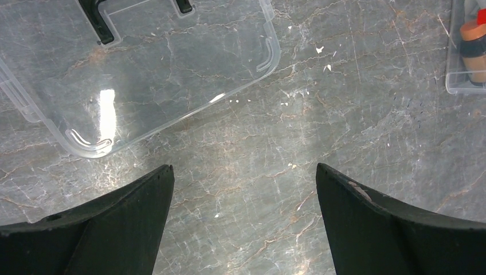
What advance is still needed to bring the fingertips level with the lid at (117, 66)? 11 cm
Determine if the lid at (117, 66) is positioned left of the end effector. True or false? True
